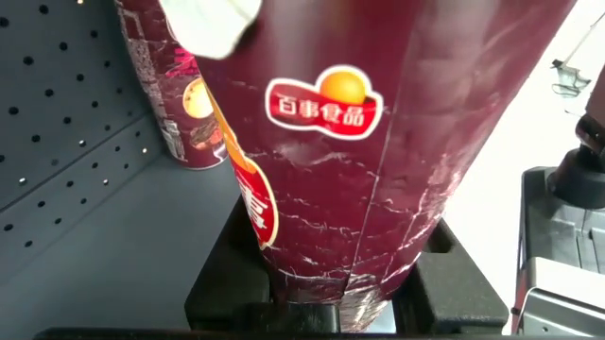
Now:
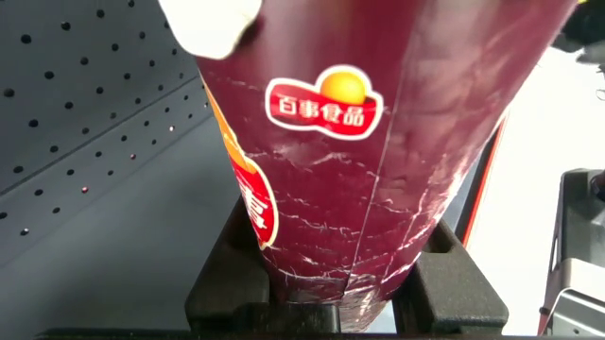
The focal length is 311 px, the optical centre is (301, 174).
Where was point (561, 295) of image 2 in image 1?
[529, 294]
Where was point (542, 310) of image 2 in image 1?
[513, 310]
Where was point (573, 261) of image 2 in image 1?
[537, 259]
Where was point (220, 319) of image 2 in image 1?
on the gripper
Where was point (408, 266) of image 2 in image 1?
on the gripper
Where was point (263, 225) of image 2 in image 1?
on the gripper
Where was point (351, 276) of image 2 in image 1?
on the gripper
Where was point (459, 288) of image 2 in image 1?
on the gripper
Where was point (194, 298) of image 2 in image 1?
on the gripper
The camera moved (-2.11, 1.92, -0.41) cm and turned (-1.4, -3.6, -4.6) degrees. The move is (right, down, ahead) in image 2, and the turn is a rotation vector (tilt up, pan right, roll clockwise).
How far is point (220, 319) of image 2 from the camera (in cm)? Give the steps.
Match in image 1: it moves with the camera, so can't triangulate
Depth by eye ≈ 6.4 cm
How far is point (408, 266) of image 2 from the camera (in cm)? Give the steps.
Match in image 1: it moves with the camera, so can't triangulate
Depth by eye ≈ 7.2 cm
